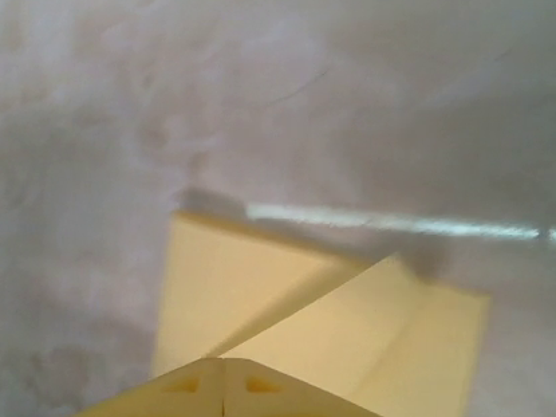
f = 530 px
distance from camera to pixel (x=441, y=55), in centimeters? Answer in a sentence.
The distance between the lens and pixel (x=441, y=55) is 12.8 centimeters.
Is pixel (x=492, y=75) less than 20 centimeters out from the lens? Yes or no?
Yes
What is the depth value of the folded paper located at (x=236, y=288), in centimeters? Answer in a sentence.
In this image, the depth of the folded paper located at (x=236, y=288) is roughly 16.0 centimeters.
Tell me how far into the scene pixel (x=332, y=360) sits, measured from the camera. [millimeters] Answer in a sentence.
From where the picture was taken, pixel (x=332, y=360) is about 144 millimeters away.
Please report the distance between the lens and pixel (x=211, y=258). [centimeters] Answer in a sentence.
Pixel (x=211, y=258) is at a depth of 16.4 centimeters.
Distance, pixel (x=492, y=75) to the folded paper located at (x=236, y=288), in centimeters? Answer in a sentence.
The estimated distance from the folded paper located at (x=236, y=288) to pixel (x=492, y=75) is 9.0 centimeters.
